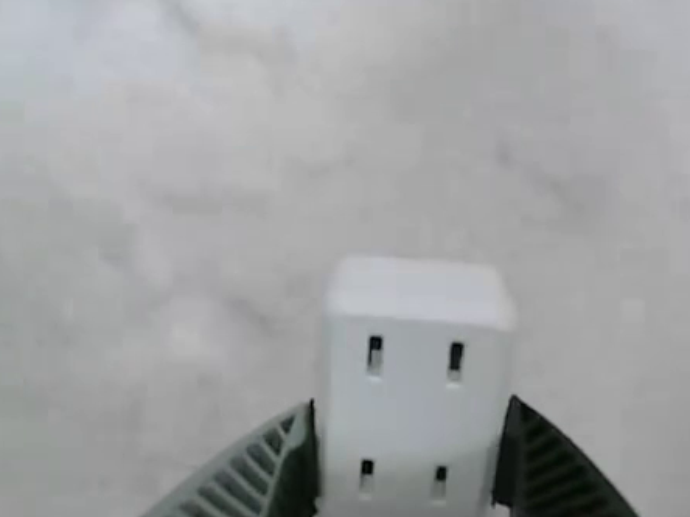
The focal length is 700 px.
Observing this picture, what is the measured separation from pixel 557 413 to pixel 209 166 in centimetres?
8.1

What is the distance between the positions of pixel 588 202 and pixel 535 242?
11 millimetres

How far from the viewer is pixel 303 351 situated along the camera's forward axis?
0.135 meters

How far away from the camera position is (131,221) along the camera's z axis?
0.421 feet

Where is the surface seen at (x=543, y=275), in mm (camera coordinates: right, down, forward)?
(36, 3, 128)

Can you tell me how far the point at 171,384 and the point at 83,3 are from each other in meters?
0.070

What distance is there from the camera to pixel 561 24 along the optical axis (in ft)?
0.374

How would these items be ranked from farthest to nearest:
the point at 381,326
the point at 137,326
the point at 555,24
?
the point at 137,326 → the point at 555,24 → the point at 381,326

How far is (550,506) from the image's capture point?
0.319 ft

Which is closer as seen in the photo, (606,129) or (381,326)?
(381,326)

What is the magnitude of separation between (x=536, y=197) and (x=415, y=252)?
0.91 inches

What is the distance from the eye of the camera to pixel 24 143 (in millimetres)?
124

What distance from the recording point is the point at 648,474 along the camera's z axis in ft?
0.464

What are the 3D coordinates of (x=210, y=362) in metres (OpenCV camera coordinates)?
(-0.026, 0.020, 0.137)

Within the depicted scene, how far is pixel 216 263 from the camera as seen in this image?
13.0 centimetres

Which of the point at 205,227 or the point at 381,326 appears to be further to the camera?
the point at 205,227

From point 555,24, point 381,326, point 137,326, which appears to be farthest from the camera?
point 137,326

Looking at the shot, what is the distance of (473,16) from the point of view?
11.4 cm

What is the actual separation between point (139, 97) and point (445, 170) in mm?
53

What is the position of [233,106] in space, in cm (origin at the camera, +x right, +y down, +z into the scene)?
(-1.9, -2.6, 12.1)

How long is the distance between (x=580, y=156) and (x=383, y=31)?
0.039m

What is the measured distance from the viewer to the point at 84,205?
12.8 cm
